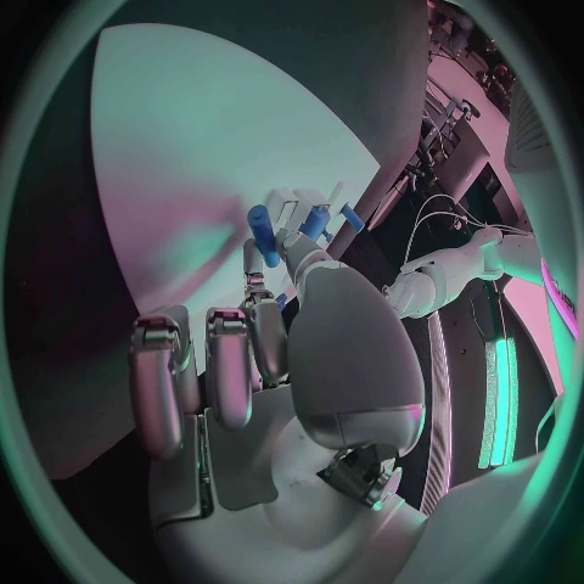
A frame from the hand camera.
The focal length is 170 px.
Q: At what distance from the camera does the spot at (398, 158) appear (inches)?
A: ~13.3 inches
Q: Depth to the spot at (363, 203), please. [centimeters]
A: ~38.0 centimeters
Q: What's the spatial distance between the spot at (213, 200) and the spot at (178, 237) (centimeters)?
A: ~2.8 centimeters
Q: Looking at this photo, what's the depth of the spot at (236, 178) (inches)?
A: ~3.5 inches
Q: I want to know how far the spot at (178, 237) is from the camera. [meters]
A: ~0.084 meters
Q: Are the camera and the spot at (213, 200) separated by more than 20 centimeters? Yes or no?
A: no
